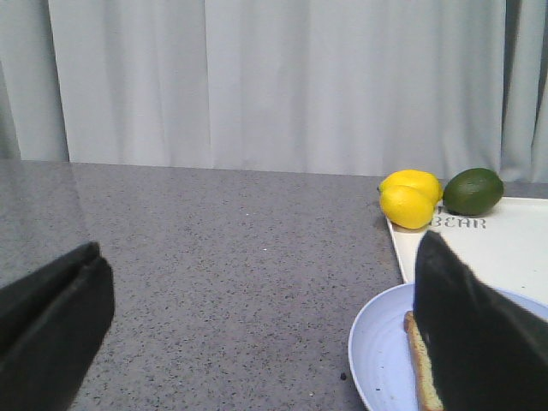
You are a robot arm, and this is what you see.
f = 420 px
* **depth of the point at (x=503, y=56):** 65.7 cm
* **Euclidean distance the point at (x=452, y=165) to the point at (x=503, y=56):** 19.9 cm
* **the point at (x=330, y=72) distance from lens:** 72.3 cm
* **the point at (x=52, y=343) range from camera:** 7.5 cm
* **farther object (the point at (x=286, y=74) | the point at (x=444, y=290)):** the point at (x=286, y=74)
